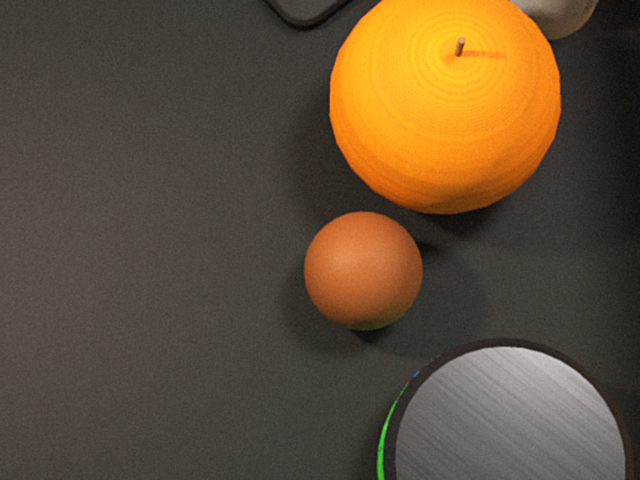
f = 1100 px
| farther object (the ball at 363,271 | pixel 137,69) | Pixel 137,69 |
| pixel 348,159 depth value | 15.5 inches |
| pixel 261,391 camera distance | 16.0 inches |
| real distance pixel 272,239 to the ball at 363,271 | 2.3 inches |
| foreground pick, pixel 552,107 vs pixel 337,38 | Pixel 552,107 |
